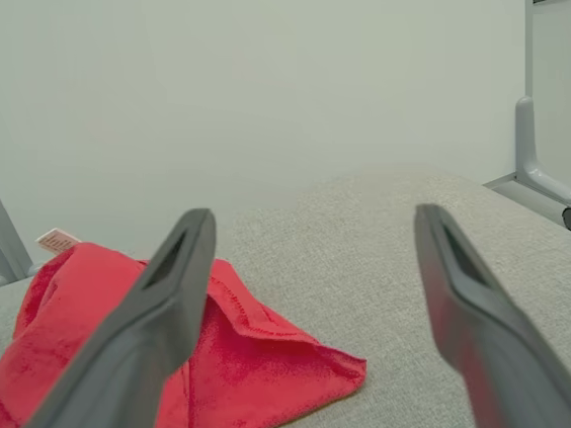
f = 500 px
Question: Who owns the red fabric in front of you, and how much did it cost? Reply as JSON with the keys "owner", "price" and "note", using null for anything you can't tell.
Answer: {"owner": null, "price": null, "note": "I can't tell the owner or the price from the photo."}

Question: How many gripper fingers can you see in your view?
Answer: Two

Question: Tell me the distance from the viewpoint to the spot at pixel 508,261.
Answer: About 14.3 inches from the camera.

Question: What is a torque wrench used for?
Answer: Tightening bolts to a set torque

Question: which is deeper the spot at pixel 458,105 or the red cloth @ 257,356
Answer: My answer is the spot at pixel 458,105.

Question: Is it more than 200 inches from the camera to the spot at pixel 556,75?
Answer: no

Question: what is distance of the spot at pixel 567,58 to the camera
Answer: It's 91.1 inches away.

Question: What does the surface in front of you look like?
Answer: It is a flat, grey, speckled surface with a plain whitish panel behind it.

